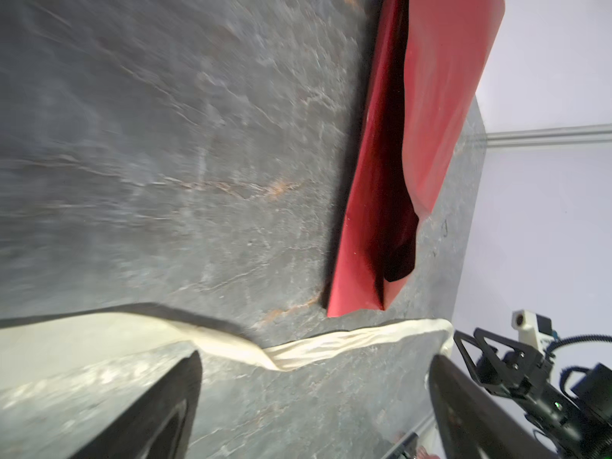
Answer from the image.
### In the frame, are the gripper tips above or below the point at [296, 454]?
above

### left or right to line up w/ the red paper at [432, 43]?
right

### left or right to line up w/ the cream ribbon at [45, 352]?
left

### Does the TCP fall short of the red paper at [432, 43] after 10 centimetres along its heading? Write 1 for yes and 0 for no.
1

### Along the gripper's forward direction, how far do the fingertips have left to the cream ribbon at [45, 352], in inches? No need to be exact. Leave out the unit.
1

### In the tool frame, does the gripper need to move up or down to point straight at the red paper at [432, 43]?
up

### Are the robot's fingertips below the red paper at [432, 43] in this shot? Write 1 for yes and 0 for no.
1

